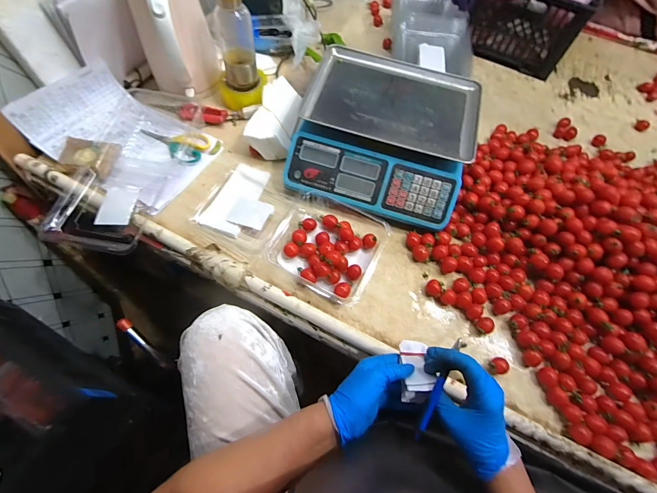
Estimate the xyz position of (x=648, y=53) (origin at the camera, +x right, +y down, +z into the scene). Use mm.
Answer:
(1034, -623, 1027)

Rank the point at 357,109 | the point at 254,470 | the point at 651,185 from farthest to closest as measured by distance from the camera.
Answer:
the point at 651,185 > the point at 357,109 > the point at 254,470

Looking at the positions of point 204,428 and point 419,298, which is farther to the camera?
point 419,298

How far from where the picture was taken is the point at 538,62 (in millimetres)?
883

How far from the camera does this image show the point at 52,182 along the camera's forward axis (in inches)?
24.06

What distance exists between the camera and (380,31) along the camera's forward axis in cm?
95.0

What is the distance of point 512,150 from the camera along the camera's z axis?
698 mm

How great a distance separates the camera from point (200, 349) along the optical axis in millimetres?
459

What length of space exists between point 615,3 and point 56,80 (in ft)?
4.91

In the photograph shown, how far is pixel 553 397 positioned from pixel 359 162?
508mm

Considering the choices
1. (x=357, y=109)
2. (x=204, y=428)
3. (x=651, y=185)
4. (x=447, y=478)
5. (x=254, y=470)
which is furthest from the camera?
(x=651, y=185)

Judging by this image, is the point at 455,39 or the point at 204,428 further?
the point at 455,39

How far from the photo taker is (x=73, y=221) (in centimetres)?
56.7

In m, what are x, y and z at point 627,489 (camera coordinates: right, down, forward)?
(0.421, 0.343, 0.448)

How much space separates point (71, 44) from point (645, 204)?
1.13 meters

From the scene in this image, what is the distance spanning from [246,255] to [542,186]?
0.58 m

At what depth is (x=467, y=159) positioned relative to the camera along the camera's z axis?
57.1cm

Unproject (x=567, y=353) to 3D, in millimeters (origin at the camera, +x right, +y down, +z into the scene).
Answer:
(390, 175, 519)

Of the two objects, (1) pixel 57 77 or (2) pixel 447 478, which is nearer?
(2) pixel 447 478

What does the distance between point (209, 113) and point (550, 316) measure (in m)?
0.78

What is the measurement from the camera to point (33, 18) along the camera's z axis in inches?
21.74

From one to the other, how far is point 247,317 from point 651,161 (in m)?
1.00

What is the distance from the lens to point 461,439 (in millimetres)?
369
